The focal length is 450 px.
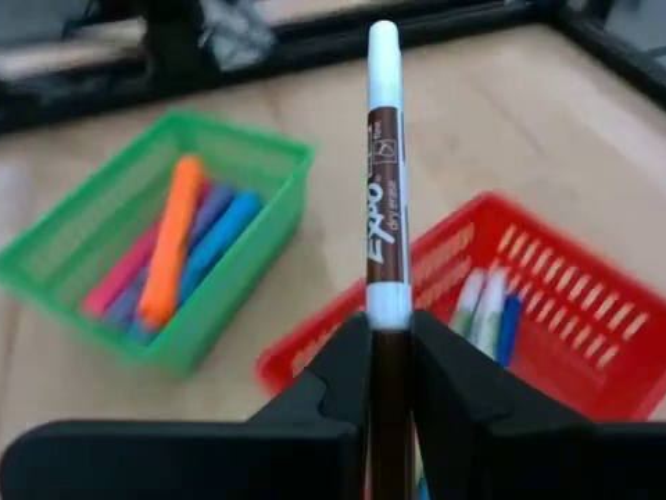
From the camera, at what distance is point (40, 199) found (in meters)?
0.332

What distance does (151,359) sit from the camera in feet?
0.632

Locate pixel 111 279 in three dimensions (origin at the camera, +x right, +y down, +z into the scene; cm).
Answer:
(-12.5, 1.7, 25.5)

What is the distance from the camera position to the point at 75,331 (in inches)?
10.15

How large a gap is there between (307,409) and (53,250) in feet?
0.768

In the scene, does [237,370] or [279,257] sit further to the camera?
[279,257]

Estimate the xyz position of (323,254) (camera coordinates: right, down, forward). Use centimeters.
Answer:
(-0.5, 0.3, 27.8)

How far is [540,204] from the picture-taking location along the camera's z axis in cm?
29.0

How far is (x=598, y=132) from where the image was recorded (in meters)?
0.330

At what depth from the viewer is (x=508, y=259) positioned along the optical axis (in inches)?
9.08

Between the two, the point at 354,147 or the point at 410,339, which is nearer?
the point at 410,339

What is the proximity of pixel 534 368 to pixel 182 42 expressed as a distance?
35.8cm

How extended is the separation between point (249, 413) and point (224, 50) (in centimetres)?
31.2

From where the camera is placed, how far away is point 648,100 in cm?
34.9

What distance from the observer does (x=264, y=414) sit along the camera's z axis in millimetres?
61

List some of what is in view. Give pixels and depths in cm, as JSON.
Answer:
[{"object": "white marker", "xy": [385, 153], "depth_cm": 11.0}]

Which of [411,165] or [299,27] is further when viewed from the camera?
[299,27]

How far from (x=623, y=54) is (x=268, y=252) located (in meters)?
0.346
